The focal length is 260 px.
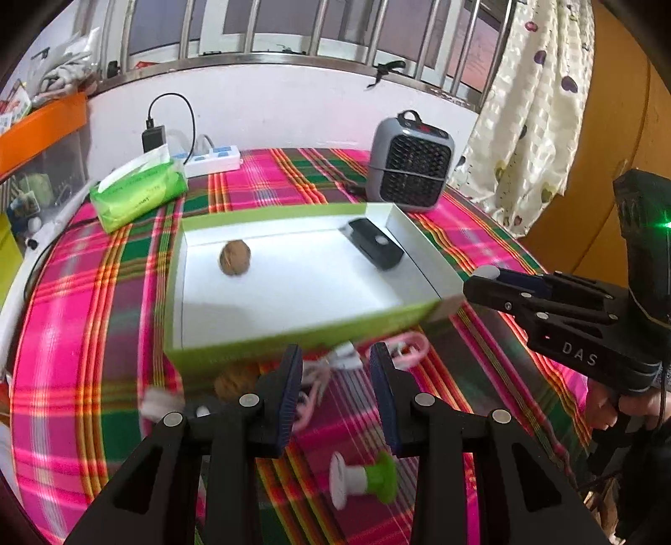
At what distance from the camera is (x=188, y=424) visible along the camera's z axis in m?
0.065

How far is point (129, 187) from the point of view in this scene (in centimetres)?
24.1

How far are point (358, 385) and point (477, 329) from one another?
140 millimetres

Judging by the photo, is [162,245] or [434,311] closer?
[434,311]

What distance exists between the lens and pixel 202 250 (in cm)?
23.5

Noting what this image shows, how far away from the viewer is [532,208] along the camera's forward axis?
2.167ft

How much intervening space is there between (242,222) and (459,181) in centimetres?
76.4

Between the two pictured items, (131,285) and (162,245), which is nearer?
(131,285)

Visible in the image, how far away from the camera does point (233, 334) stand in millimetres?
180

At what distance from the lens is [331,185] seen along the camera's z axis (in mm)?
383

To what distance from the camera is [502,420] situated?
0.060 metres

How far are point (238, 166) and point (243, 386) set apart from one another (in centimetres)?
38.0

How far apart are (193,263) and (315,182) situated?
0.804 feet

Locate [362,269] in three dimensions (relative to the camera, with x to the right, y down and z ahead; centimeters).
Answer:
(2.7, -1.5, 25.5)

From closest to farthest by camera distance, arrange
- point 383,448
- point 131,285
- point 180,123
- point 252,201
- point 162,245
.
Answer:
point 383,448
point 131,285
point 162,245
point 252,201
point 180,123

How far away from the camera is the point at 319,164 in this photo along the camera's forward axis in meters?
0.452

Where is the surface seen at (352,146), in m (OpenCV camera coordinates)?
(0.041, -0.344, 0.574)
